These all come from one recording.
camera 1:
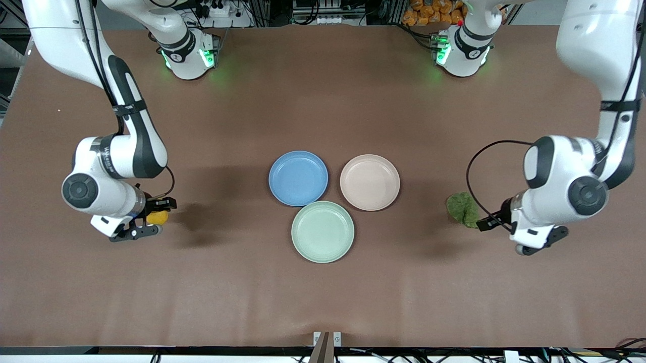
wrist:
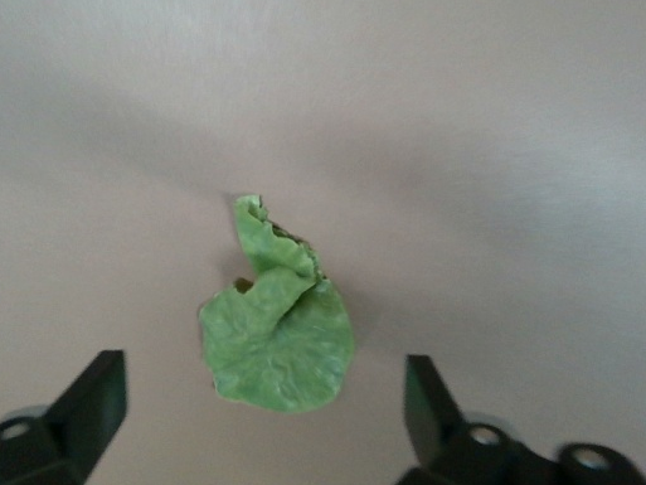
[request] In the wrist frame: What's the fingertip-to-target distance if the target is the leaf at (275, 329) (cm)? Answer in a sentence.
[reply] The fingertips are 14.9 centimetres from the leaf at (275, 329).
